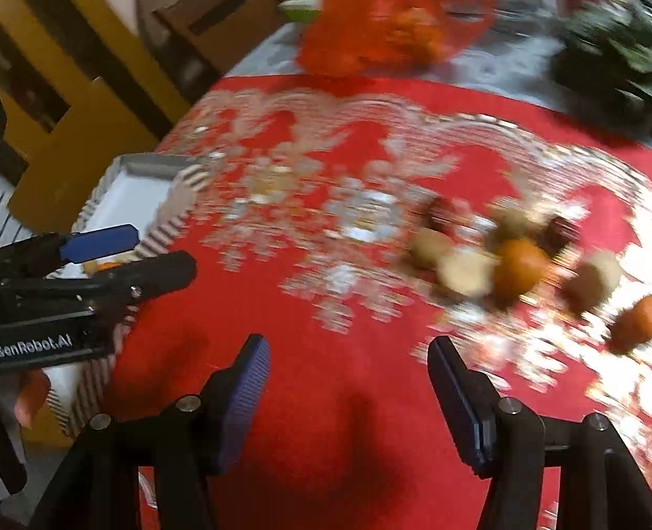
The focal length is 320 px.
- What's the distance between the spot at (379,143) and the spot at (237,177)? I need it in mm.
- 146 mm
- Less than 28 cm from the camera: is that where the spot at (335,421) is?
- yes
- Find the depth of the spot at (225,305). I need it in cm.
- 24.6 cm
